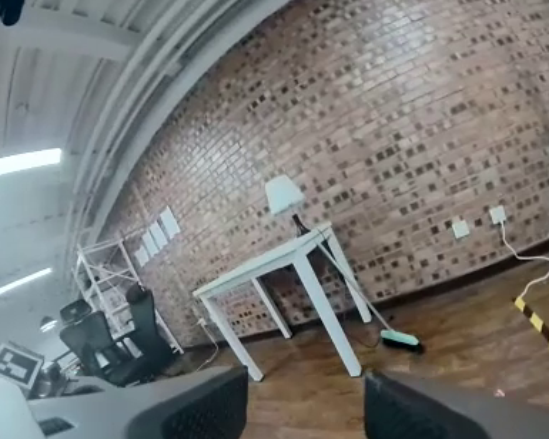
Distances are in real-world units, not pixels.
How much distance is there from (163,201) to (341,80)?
1921 mm

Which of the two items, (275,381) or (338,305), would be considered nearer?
(275,381)

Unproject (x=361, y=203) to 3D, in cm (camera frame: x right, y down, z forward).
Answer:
(53.5, -11.5, 127.1)

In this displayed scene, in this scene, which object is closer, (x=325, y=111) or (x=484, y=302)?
(x=484, y=302)

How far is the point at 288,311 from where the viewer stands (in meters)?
1.642

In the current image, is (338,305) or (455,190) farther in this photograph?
(338,305)

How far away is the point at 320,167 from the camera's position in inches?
53.90

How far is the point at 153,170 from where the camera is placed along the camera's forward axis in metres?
2.184

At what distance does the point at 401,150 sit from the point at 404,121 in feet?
0.561

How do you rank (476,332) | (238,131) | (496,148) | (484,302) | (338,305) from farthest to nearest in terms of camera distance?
(238,131) > (338,305) > (496,148) > (484,302) > (476,332)

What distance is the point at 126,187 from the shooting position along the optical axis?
8.261 ft

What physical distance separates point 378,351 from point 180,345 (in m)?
2.764

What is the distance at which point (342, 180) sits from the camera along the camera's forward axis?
4.300 ft

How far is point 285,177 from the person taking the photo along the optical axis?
1211 mm

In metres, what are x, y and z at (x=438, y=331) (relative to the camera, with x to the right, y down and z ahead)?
(0.827, 0.545, 0.788)

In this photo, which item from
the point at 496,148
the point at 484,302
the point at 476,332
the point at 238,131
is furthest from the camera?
the point at 238,131

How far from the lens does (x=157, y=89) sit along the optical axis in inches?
77.95

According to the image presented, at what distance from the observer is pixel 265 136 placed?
152.1 cm

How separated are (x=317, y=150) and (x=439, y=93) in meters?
0.819

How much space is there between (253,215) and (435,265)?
1.334 m

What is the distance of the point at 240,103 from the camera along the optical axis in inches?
62.35

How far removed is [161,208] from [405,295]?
2.374m

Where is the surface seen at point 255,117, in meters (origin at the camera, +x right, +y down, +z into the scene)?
(-0.144, -0.738, 1.539)
